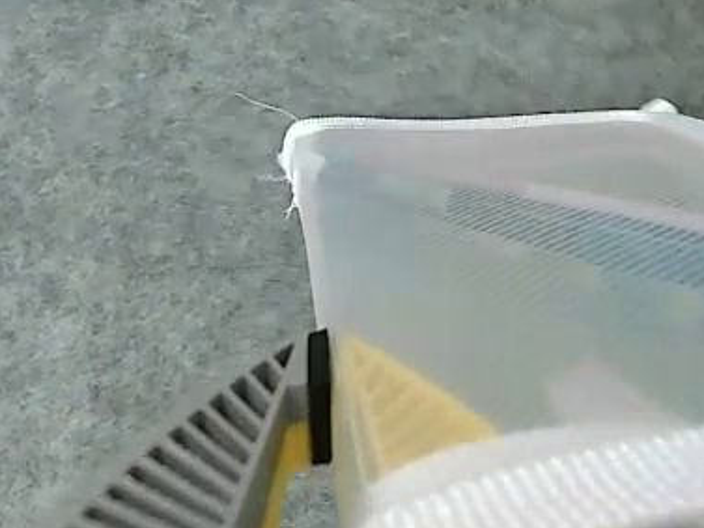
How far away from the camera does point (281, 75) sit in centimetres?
28.0

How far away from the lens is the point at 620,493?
2.79 inches

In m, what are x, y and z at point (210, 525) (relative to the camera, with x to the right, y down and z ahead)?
(-0.013, 0.024, 0.079)

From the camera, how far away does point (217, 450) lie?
8.9cm

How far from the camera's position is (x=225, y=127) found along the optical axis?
0.918 feet

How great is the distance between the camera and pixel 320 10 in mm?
281

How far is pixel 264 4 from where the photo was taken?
0.280 m

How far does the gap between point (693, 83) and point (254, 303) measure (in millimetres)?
165

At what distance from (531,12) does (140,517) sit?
0.805ft

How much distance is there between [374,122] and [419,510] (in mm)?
217

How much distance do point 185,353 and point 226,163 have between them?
64 mm

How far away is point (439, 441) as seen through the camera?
0.086m

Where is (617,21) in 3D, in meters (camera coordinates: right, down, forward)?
(0.090, -0.082, 0.284)

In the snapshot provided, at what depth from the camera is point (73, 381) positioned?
0.278m

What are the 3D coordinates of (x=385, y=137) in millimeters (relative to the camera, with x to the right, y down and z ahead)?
(11, -42, 277)

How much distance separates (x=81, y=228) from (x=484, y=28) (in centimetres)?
14.9

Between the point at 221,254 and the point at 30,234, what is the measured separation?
6.2 centimetres

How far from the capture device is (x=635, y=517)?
69 mm
